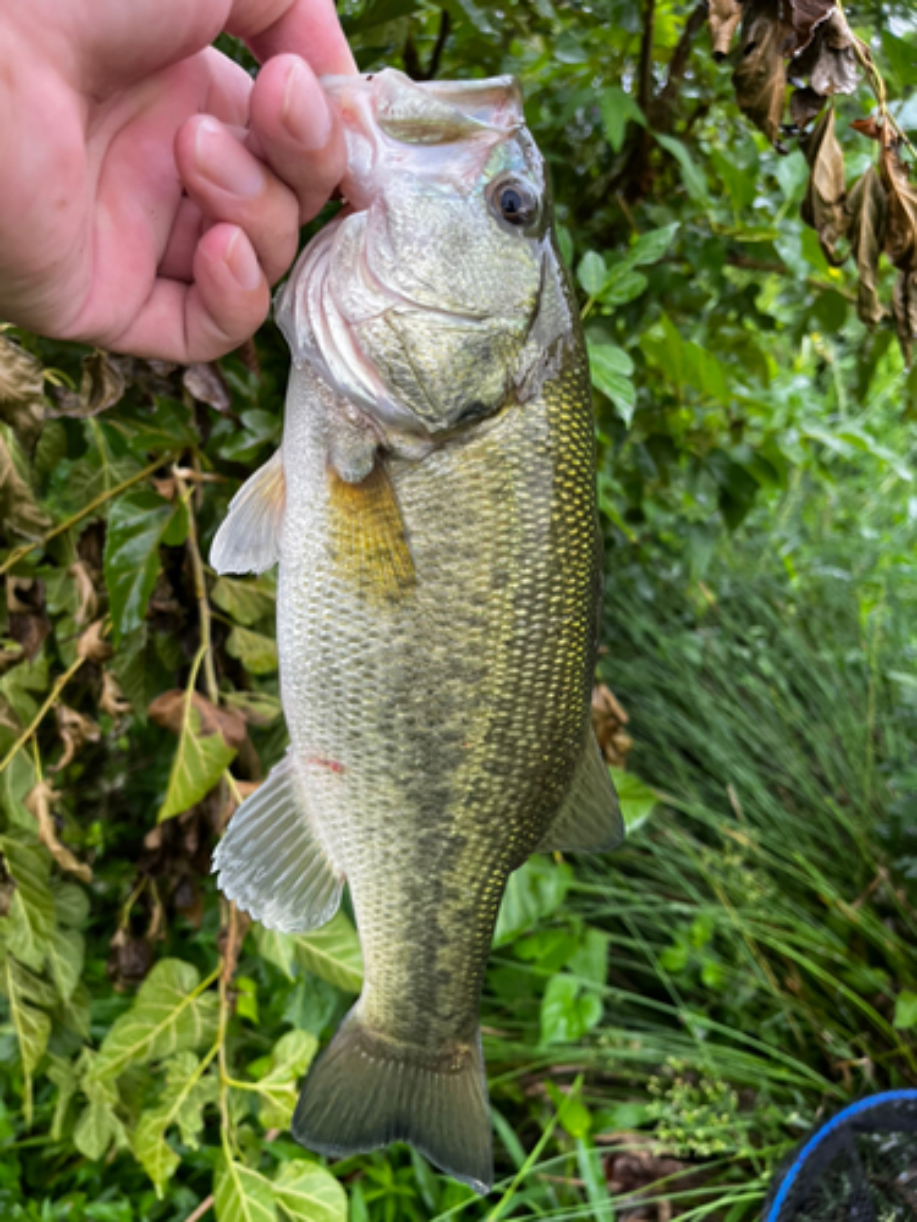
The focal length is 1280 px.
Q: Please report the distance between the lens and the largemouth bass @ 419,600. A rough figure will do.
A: Around 12 in.
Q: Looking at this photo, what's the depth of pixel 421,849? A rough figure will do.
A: Around 13 in.
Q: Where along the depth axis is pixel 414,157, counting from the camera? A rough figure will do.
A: Around 11 in.
